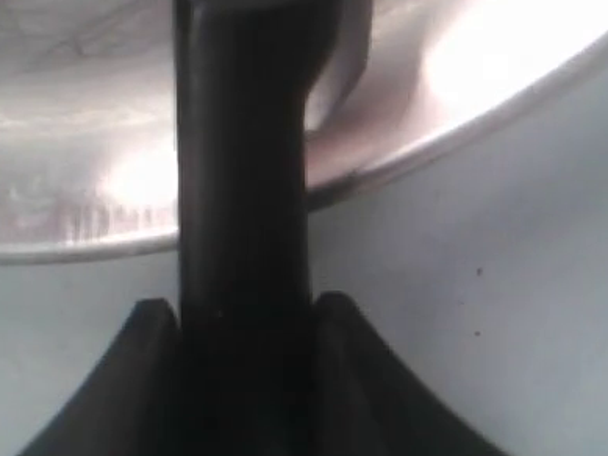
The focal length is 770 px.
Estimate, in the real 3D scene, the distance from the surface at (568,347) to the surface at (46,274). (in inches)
About 3.9 inches apart.
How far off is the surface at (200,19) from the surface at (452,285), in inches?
Straight line: 2.9 inches.
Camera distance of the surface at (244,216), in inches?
Depth: 4.1 inches.
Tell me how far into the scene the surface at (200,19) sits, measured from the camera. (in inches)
Around 3.8 inches.
